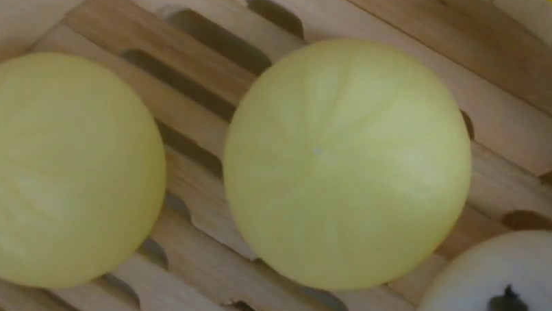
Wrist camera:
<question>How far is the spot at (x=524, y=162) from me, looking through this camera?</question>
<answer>Roughly 14.4 cm.</answer>
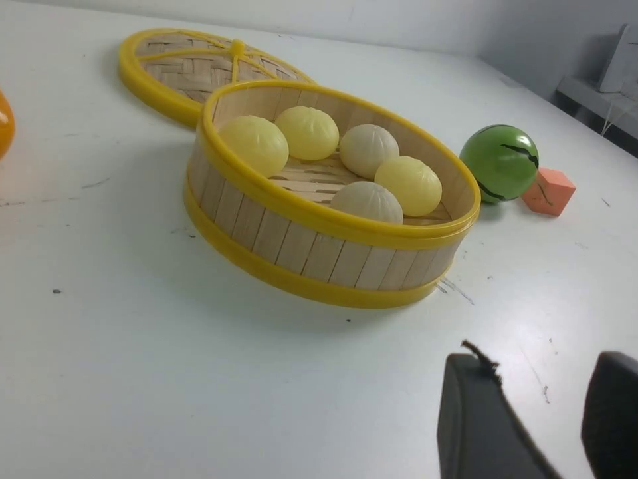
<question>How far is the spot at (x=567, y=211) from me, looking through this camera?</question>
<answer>Roughly 67.6 cm.</answer>
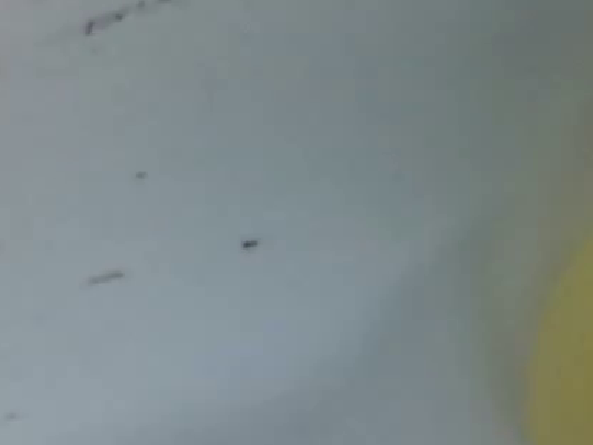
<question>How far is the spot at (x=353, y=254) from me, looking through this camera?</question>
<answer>Roughly 14.2 cm.</answer>
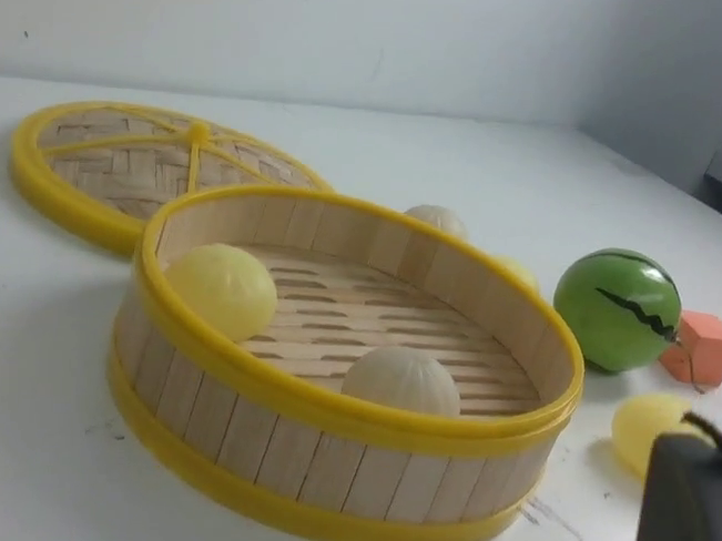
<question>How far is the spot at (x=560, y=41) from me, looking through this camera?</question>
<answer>Roughly 111.3 cm.</answer>
